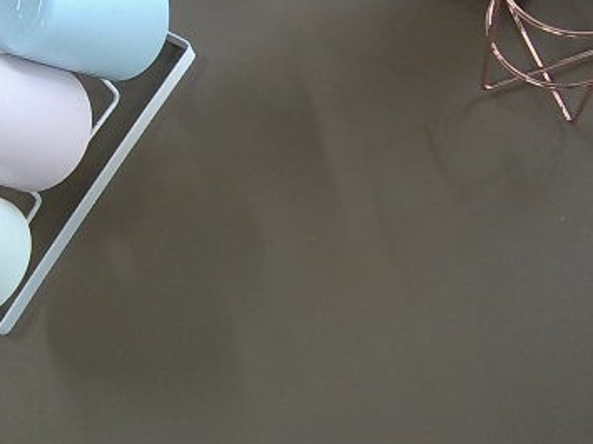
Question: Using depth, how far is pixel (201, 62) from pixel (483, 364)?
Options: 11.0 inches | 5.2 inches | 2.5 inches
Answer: 11.0 inches

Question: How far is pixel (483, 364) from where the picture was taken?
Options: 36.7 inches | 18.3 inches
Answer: 18.3 inches

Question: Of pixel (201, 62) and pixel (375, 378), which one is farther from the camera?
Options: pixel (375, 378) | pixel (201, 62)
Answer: pixel (201, 62)

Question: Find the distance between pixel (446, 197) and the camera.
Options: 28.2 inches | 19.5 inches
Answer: 19.5 inches

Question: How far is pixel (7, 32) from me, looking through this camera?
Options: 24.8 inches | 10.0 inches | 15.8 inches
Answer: 15.8 inches

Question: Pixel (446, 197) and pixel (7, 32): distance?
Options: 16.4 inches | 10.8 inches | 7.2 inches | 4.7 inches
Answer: 10.8 inches

